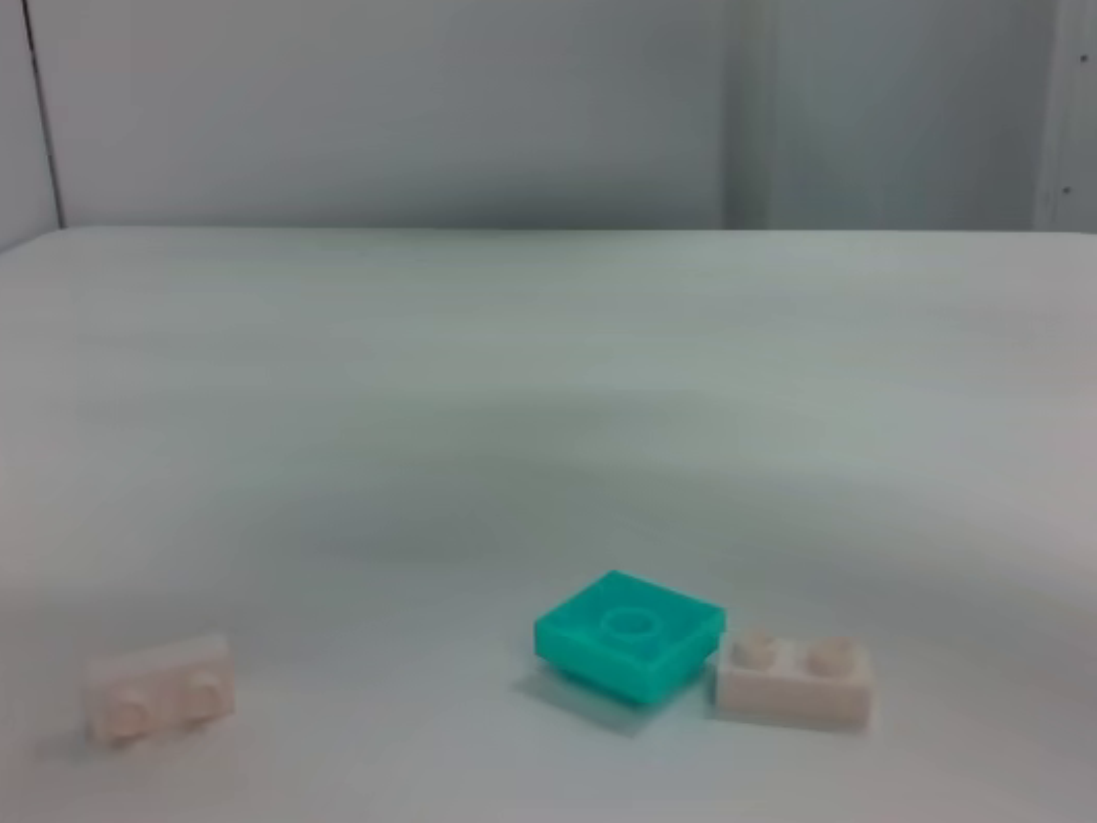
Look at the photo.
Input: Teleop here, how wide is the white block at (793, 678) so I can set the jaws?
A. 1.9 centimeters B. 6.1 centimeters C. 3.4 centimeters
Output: A.
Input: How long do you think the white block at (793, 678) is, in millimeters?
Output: 32 millimeters.
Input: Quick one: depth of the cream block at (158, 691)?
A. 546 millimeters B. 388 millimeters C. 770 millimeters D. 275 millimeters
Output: D.
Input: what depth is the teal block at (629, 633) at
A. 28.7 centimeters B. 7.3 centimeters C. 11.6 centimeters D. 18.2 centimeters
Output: A.
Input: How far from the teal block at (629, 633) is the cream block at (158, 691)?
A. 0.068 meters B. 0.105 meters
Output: B.
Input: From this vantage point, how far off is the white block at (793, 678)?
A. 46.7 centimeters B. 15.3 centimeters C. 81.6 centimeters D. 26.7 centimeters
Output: D.
